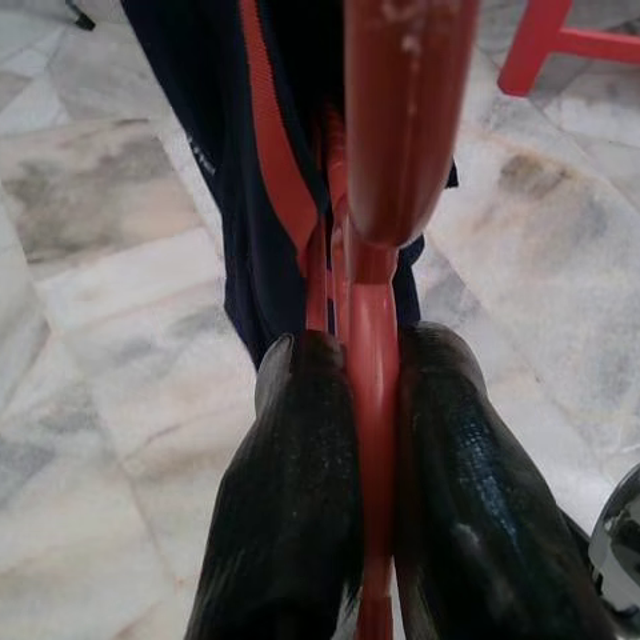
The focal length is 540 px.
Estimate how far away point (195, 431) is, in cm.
84.1
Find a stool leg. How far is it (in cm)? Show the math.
Location: (542, 23)
Edges: (515, 37), (550, 51)
Size in pixels = sqrt((550 - 515)^2 + (51 - 37)^2) = 38 px
Physical size: about 6.7 cm
Depth = focal length * physical size / size in pixels = 540 * 6.7 / 38 = 95.2 cm
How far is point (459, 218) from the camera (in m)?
0.966
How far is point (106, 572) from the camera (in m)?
0.771
